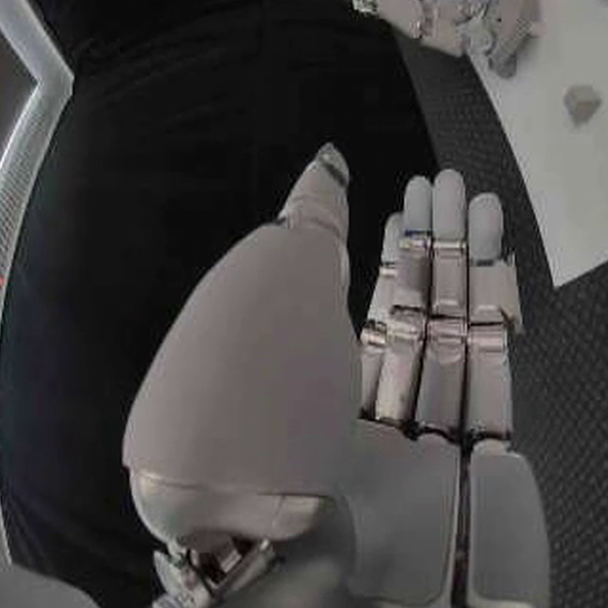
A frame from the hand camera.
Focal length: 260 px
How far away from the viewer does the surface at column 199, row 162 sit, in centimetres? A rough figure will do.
81 centimetres.
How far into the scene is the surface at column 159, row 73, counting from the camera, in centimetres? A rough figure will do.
105 centimetres.
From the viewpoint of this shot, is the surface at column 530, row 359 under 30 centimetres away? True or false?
True.
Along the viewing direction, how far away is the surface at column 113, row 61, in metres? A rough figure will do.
1.21 metres.
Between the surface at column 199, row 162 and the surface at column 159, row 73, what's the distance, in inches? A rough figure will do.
30 inches.
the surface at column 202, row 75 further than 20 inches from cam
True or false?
True.
